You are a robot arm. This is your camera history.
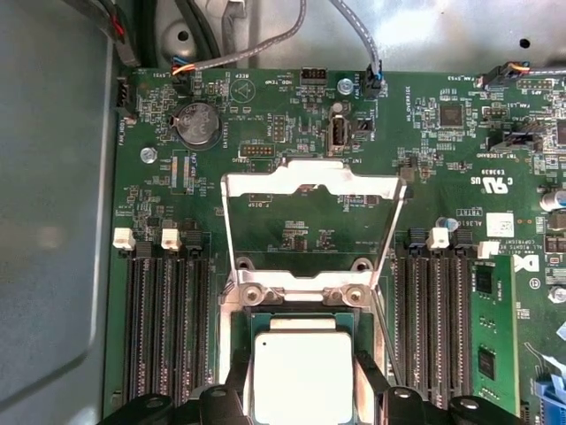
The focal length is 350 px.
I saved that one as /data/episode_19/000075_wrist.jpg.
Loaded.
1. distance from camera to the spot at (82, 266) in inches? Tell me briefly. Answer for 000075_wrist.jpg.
Maybe 5.8 inches.
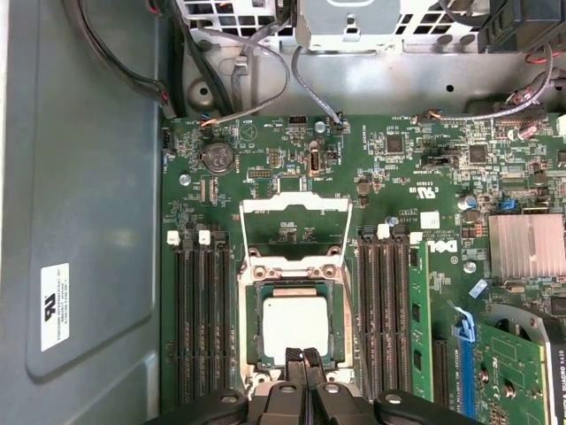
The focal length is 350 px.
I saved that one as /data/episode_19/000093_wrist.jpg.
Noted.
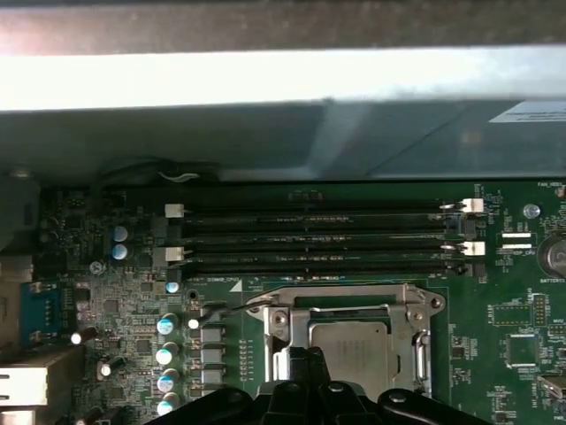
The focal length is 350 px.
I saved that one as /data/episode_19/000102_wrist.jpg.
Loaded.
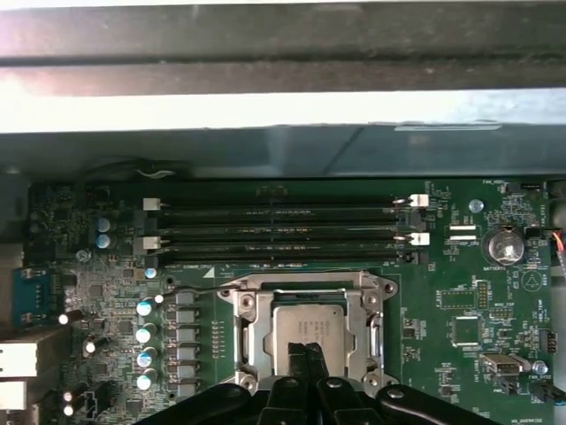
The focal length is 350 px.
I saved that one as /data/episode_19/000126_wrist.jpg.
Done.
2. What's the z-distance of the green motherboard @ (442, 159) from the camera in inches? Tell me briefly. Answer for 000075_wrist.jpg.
6.7 inches.
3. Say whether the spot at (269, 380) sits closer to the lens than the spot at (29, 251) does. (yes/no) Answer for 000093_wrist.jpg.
no
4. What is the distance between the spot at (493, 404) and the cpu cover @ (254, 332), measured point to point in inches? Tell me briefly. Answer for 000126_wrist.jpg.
Just about 5.8 inches.
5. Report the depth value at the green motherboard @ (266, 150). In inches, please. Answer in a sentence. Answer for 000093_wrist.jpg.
It's roughly 9.6 inches from the lens.
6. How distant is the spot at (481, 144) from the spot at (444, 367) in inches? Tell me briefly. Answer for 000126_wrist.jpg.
Approximately 5.5 inches.
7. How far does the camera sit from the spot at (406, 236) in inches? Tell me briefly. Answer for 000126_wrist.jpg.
Looks like 7.5 inches.
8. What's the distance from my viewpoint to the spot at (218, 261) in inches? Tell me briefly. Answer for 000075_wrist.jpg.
Maybe 6.5 inches.
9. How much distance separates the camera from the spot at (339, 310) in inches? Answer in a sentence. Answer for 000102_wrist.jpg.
The depth is 6.9 inches.
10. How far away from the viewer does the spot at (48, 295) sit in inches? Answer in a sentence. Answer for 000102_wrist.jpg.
The spot at (48, 295) sits about 7.0 inches away.
